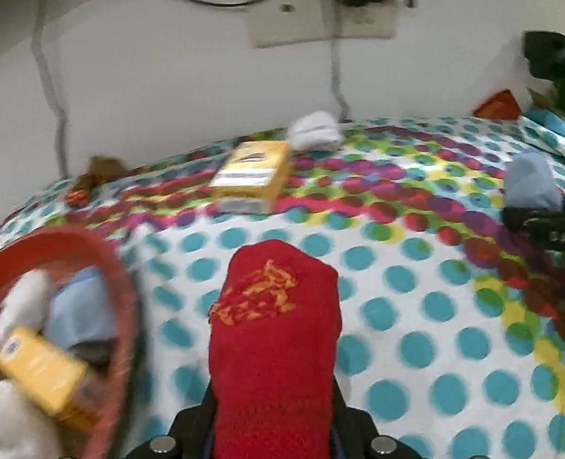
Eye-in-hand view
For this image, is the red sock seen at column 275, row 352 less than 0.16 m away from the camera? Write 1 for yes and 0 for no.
1
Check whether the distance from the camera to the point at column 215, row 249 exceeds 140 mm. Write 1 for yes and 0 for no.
1
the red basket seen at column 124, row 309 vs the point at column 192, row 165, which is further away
It would be the point at column 192, row 165.
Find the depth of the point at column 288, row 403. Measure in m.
Around 0.08 m.
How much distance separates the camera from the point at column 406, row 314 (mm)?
The depth is 194 mm.
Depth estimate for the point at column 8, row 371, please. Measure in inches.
5 in.
